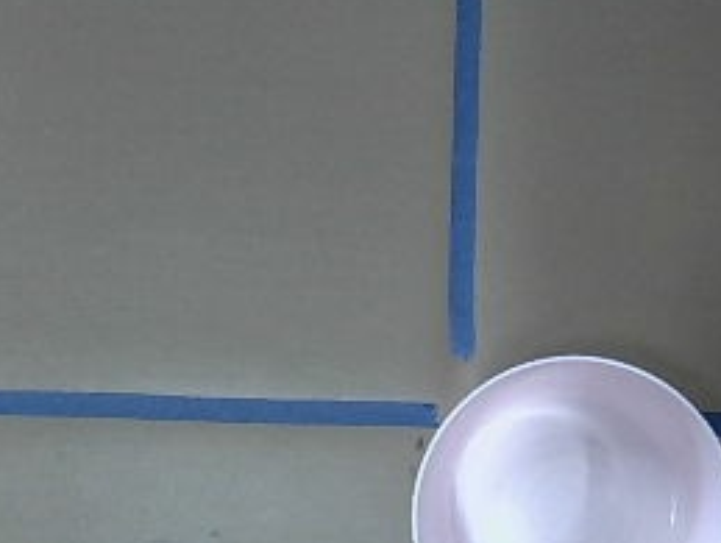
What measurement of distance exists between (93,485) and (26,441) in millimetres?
32

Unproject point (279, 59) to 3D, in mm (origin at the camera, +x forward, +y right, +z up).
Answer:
(530, -31, 83)

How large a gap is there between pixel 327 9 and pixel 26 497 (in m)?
0.230

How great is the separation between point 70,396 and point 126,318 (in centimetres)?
3.9

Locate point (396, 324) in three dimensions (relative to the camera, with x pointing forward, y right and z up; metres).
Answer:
(0.517, 0.014, -0.021)

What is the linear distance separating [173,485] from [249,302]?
0.263ft

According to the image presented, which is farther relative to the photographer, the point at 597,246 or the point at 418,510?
the point at 597,246

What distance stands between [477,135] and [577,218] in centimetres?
5.2

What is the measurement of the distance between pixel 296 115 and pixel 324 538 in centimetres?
17.0

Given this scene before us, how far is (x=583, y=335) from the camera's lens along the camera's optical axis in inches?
20.04

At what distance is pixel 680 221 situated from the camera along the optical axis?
507 mm

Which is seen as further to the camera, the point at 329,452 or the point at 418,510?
the point at 329,452

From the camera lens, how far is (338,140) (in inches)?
20.67

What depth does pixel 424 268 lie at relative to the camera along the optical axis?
0.518 meters

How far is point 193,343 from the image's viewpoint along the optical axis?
1.726 ft

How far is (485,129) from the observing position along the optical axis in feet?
1.701

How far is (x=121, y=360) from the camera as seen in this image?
52.9cm

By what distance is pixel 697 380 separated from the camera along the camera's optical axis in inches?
19.78

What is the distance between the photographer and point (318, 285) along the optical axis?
52.2cm

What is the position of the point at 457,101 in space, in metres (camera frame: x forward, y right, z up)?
(0.520, 0.039, 0.067)

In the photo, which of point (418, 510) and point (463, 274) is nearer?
point (418, 510)
